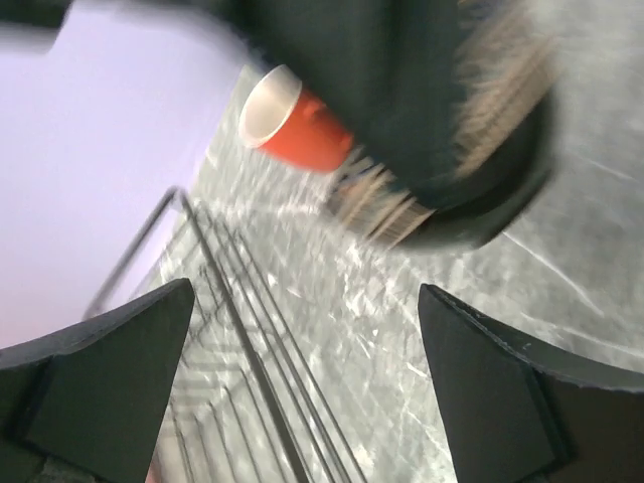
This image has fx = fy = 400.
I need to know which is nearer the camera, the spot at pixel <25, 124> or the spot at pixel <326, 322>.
The spot at pixel <326, 322>
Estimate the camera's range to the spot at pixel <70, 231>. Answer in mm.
589 millimetres
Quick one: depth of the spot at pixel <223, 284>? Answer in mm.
350 millimetres
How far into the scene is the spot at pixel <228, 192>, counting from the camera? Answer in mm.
587 millimetres
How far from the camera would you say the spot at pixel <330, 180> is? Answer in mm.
453 millimetres
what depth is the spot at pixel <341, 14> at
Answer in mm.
99 millimetres
